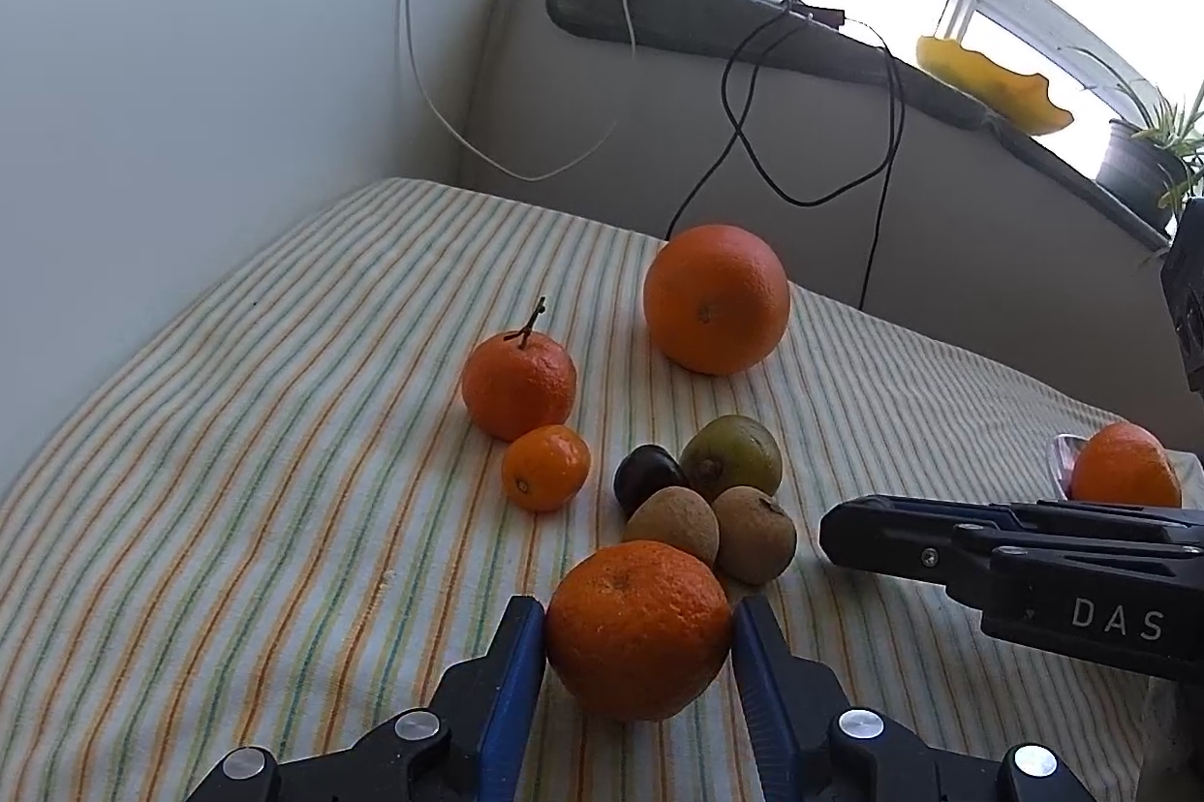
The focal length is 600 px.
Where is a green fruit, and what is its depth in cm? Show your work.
Position in the image: (734, 450)
Edges: (680, 462), (779, 451)
Size in pixels = sqrt((779 - 680)**2 + (462 - 451)**2) = 100 px
Real size ~ 3.2 cm
Depth = focal length * real size / size in pixels = 600 * 3.2 / 100 = 19.2 cm
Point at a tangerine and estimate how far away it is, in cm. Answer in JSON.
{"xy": [637, 630], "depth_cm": 10.7}
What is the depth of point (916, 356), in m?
0.351
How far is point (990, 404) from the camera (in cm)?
33.8
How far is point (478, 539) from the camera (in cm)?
15.8
